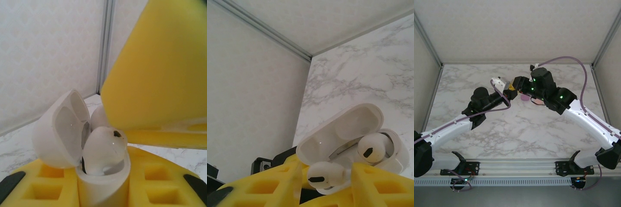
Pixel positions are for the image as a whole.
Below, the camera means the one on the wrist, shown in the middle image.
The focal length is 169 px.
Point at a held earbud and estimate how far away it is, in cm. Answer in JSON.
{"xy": [326, 176], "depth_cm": 9.4}
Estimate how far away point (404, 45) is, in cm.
47.9
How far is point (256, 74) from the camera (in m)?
0.688
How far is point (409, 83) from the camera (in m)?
0.431
